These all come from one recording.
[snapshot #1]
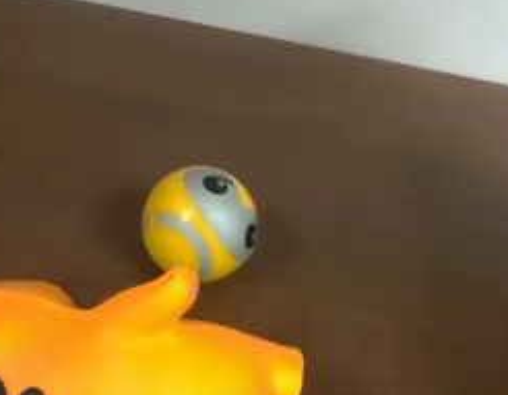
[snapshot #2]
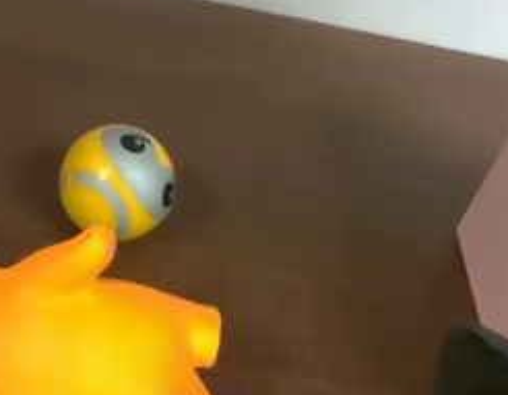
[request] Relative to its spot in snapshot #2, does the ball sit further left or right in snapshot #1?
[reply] right
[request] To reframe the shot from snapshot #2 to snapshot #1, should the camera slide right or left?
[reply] left
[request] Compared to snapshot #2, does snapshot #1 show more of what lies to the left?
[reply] yes
